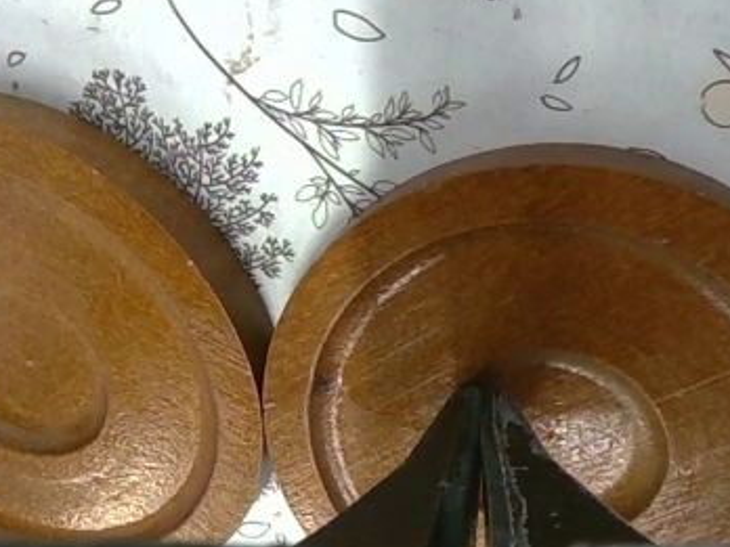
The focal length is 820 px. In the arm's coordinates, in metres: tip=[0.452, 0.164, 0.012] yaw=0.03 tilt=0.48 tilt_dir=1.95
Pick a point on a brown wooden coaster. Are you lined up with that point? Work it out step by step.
Brown wooden coaster: at (676, 344)
Going straight down, the gripper lands at: (487, 389)
Error right in the picture ≈ 0.032 m
Error up in the picture ≈ 0.016 m
Picture right, in the arm's axes = (cos(yaw), sin(yaw)) = (cos(0.03), sin(0.03)) = (1.000, 0.030)
Picture up, in the arm's axes = (-sin(yaw), cos(yaw)) = (-0.030, 1.000)
Move = error right * picture right + error up * picture up = 0.032 * (1.000, 0.030) + 0.016 * (-0.030, 1.000) = (0.032, 0.017) m
Target = tip + move = (0.452, 0.164) + (0.032, 0.017) = (0.484, 0.181) m
Distance to move = sqrt(0.032^2 + 0.017^2) = 0.036 m
Lined up (within 0.02 m)? 0.036 >= 0.02, so no
